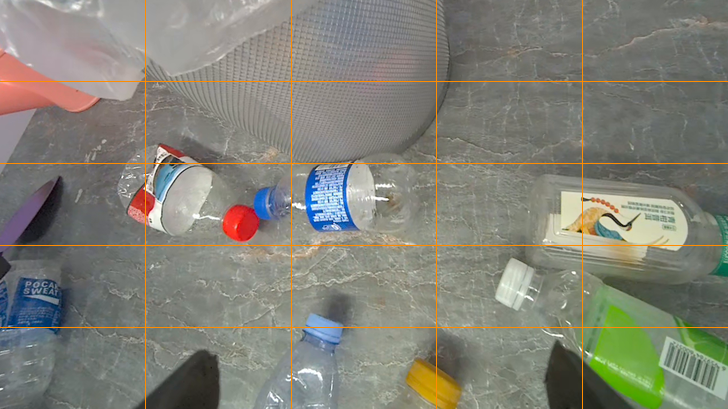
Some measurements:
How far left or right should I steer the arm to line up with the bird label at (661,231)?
Right by 18.4 cm.
